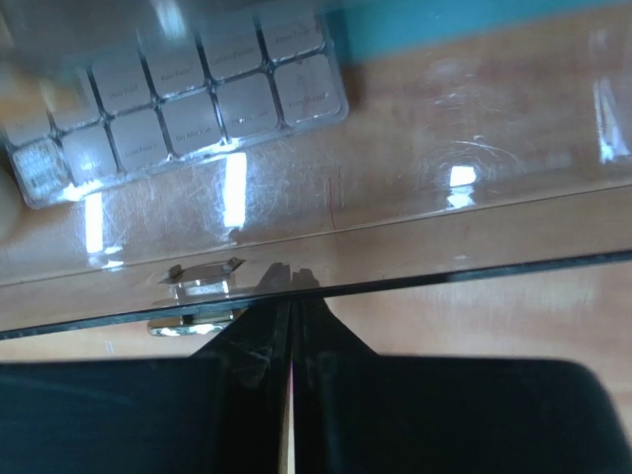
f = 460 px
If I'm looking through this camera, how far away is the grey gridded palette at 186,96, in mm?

175

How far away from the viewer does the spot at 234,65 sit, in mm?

172

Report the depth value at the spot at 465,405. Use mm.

33

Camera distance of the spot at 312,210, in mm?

183

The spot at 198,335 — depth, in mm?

201

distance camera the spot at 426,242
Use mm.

172

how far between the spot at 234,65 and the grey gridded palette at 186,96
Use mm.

22

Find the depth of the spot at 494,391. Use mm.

33

